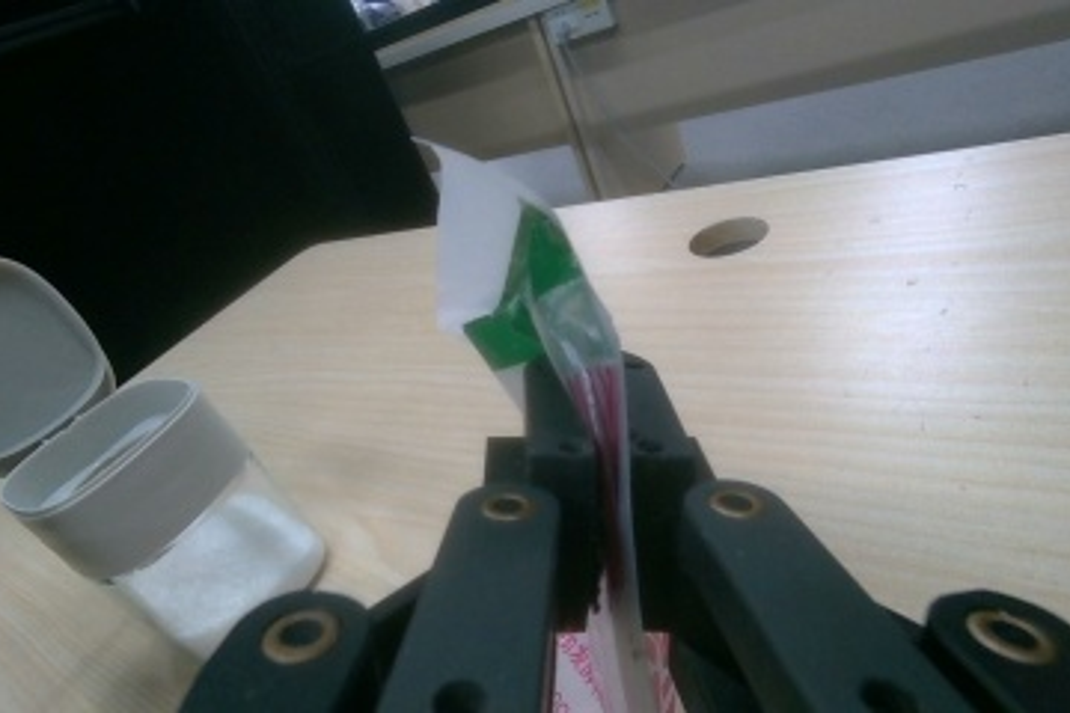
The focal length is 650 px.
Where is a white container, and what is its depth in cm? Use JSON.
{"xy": [141, 491], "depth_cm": 23.1}
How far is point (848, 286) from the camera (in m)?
0.321
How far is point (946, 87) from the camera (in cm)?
149.1
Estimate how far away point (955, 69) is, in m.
1.448
